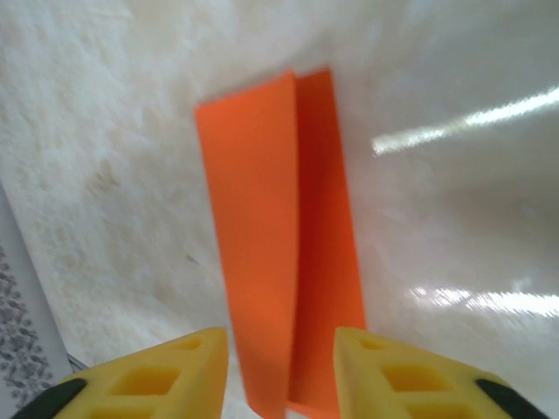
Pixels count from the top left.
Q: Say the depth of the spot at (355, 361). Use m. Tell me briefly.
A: The depth is 0.070 metres.
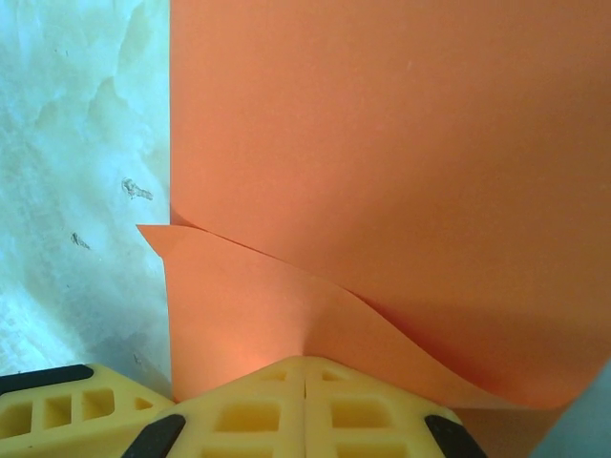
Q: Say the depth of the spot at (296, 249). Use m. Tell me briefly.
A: The depth is 0.079 metres.
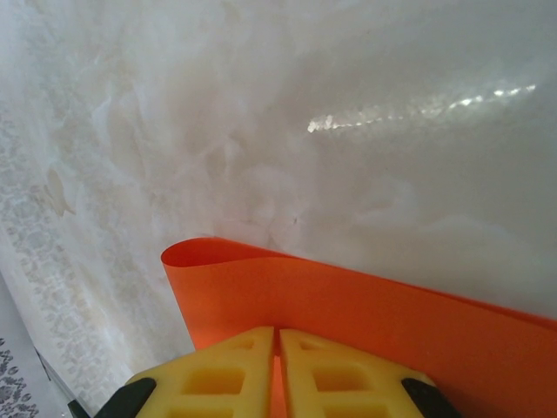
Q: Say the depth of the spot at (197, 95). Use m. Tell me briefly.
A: The depth is 0.081 metres.
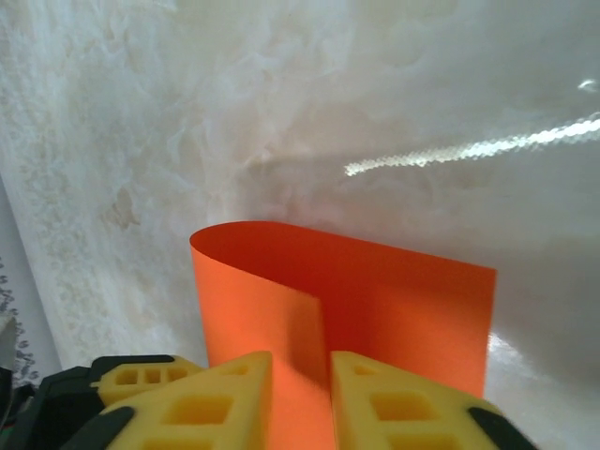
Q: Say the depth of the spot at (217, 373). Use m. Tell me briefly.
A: The depth is 0.076 metres.
